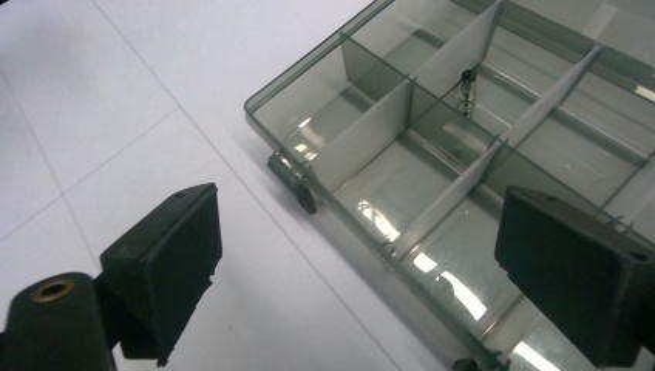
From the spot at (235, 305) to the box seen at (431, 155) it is 0.126 meters.
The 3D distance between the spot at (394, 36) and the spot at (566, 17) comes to 0.100 meters.
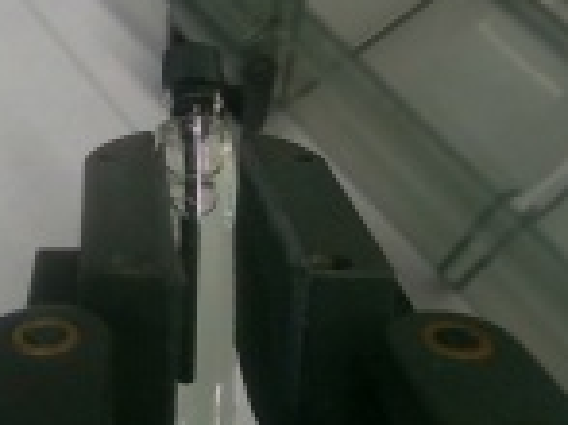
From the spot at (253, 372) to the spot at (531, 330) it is 0.073 meters.
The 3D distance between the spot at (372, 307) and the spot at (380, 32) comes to 0.116 meters.
